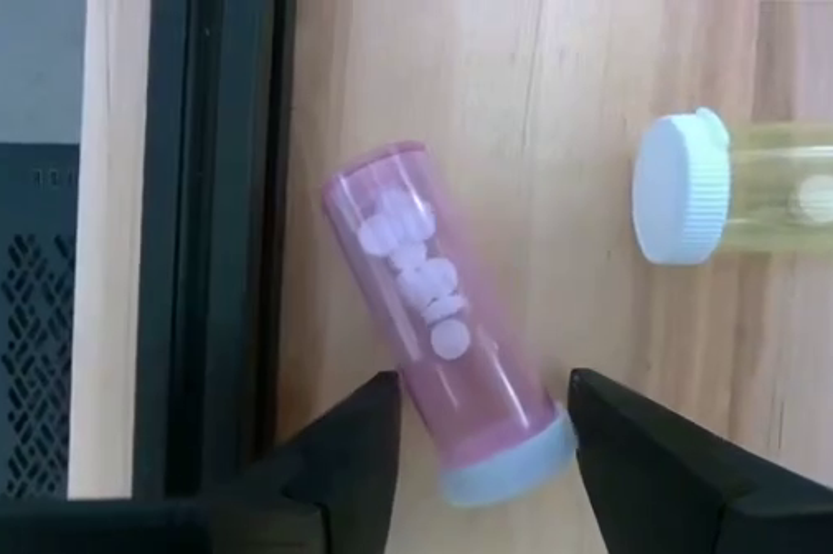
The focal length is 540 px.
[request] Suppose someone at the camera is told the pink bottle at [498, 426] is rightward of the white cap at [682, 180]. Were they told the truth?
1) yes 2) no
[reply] 2) no
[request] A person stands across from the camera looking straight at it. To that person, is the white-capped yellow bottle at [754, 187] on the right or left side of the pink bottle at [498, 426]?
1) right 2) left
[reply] 2) left
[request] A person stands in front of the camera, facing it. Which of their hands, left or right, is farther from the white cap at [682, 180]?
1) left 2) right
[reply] 2) right
